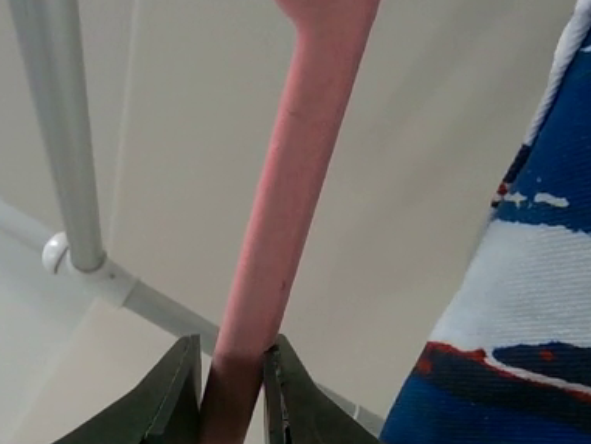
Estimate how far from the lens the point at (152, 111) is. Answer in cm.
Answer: 61.7 cm.
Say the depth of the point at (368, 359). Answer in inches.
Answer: 34.2 in.
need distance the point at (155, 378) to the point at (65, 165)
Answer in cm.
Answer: 17.3 cm.
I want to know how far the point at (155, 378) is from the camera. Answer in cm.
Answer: 11.0 cm.
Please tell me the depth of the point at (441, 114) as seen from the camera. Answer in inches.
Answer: 18.6 in.
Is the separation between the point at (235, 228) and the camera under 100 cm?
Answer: Yes.
